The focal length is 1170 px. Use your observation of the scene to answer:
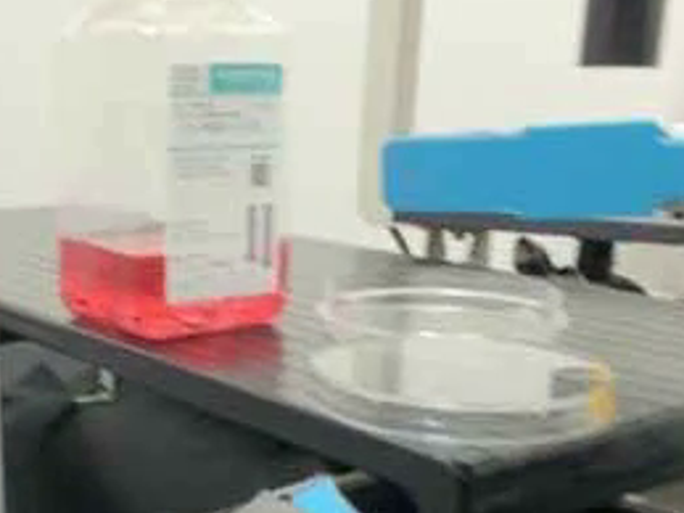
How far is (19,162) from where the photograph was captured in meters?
1.256

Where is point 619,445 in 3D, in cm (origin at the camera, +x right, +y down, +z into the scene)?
(7.9, 5.6, 35.7)

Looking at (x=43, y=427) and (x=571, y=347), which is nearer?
(x=571, y=347)

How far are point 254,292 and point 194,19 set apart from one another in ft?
0.346

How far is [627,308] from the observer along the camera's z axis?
530mm

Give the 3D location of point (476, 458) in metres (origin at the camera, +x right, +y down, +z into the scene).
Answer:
(0.036, 0.054, 0.322)

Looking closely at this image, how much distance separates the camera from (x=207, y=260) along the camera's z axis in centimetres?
45.1

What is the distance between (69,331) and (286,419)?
13.6 cm

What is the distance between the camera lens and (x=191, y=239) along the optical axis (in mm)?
445

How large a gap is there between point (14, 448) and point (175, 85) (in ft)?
1.311

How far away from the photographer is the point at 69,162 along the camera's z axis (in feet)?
1.543

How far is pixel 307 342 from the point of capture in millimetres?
449

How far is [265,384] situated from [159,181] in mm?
94

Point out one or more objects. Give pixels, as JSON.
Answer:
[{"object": "clear petri dish", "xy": [452, 360]}]

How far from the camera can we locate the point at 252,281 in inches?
18.38

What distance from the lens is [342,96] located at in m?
1.243
